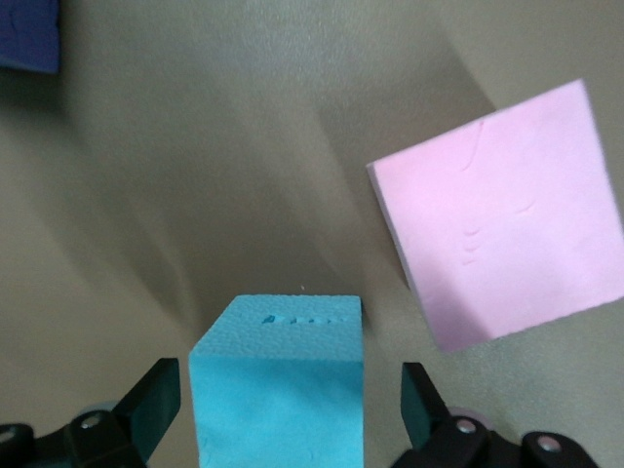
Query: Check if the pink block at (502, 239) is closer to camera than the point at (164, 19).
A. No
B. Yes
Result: B
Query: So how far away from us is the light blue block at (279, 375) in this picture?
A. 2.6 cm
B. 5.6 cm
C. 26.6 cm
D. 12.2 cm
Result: D
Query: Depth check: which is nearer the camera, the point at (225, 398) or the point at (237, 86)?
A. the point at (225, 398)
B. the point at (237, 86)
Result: A
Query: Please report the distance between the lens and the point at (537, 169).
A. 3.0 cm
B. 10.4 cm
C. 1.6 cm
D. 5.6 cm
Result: B
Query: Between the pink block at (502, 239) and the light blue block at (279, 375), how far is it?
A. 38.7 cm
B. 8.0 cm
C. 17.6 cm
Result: B
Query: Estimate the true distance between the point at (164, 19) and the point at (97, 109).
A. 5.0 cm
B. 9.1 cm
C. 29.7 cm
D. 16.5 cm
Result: A
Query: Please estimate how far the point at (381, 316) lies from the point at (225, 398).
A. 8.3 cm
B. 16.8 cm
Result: A
